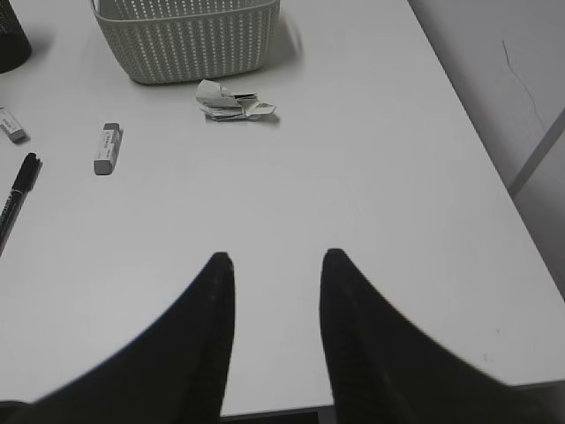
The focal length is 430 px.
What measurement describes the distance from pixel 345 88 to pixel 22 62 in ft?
1.325

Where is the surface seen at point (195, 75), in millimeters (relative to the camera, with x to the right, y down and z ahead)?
(-106, -144, 520)

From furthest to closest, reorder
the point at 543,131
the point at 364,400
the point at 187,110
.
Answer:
the point at 187,110
the point at 543,131
the point at 364,400

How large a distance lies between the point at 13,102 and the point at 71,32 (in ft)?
0.468

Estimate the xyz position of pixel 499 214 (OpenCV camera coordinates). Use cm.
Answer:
(20.7, 1.8, 42.0)

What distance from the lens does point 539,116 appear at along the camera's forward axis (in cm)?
43.2

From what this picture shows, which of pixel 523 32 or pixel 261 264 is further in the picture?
pixel 523 32

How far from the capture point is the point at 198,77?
0.523 metres

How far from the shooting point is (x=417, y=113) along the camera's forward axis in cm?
50.4

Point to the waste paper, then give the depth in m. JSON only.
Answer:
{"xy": [231, 98], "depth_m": 0.477}

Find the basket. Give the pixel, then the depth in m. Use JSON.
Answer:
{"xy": [190, 36], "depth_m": 0.472}

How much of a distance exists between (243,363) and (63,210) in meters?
0.225

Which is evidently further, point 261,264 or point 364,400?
point 261,264

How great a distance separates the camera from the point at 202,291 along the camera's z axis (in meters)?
0.094

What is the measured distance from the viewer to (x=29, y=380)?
1.057ft

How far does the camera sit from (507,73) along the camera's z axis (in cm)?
47.5

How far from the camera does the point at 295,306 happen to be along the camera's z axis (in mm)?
360

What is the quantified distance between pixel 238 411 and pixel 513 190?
1.174 feet

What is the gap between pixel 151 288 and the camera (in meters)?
0.367
